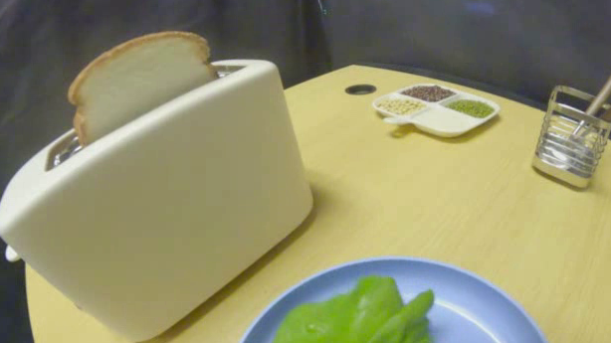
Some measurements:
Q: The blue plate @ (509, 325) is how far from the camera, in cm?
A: approx. 15.1 centimetres
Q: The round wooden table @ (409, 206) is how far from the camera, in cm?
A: approx. 29.9 centimetres
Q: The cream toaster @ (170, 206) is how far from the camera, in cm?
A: approx. 18.6 centimetres
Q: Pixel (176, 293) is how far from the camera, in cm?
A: approx. 21.1 centimetres
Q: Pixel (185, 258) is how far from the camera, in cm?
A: approx. 20.8 centimetres
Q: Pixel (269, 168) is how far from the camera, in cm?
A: approx. 23.4 centimetres
